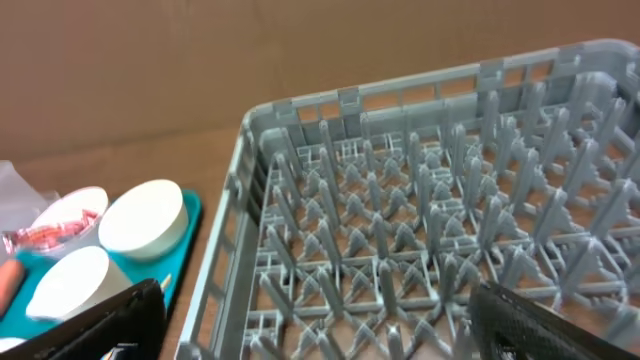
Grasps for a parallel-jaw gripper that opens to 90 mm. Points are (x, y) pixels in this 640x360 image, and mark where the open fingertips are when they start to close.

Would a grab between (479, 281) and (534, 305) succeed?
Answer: No

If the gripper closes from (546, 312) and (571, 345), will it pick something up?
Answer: No

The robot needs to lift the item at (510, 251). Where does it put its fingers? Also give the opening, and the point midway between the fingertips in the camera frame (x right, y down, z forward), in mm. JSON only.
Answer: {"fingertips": [[494, 265], [529, 273]], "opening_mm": 26, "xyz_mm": [163, 76, 271]}

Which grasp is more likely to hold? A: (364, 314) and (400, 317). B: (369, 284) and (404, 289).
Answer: B

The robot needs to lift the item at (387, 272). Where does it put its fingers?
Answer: [[362, 298], [410, 270]]

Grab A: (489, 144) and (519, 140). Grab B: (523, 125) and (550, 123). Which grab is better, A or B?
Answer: A

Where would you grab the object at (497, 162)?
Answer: [[487, 143], [522, 145]]

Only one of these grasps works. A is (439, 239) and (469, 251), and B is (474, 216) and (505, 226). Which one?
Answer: B

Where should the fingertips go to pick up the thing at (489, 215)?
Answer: [[472, 216], [507, 224]]

